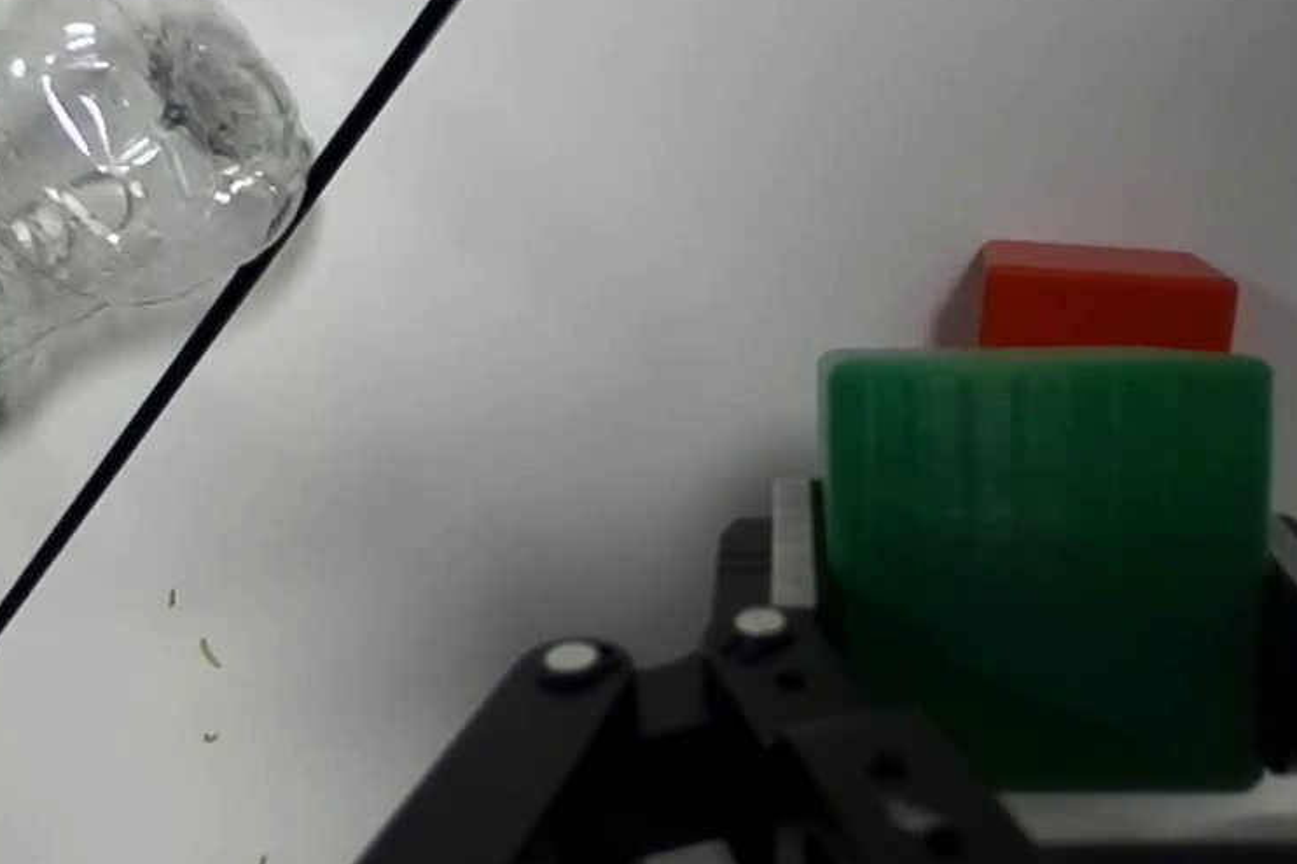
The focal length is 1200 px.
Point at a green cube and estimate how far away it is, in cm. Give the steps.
Location: (1051, 480)
Endpoints: (1045, 350), (1045, 791)
Span in pixels = 791 - 350 = 441 px
True span ≈ 5.2 cm
Depth = focal length × true span / span in pixels = 1200 × 5.2 / 441 = 14.1 cm
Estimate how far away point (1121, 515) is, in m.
0.138
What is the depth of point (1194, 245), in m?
0.282
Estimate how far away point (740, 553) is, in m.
0.150
